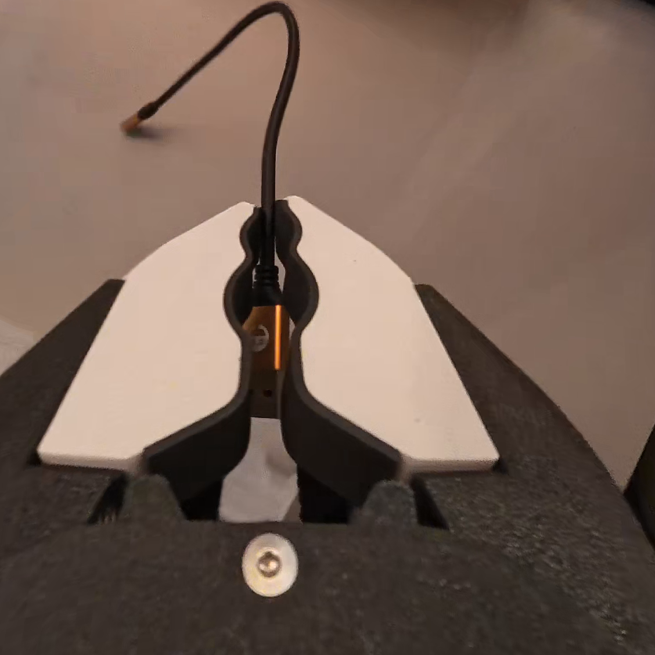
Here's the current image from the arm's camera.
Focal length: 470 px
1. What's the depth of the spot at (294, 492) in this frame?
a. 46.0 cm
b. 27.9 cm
b.
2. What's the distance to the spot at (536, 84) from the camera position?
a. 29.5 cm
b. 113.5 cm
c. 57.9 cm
a.
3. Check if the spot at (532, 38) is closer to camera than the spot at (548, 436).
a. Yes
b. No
b.
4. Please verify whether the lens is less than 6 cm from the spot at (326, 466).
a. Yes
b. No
b.
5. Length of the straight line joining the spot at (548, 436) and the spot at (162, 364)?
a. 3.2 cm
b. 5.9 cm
b.
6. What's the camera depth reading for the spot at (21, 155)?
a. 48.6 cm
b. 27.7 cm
b.
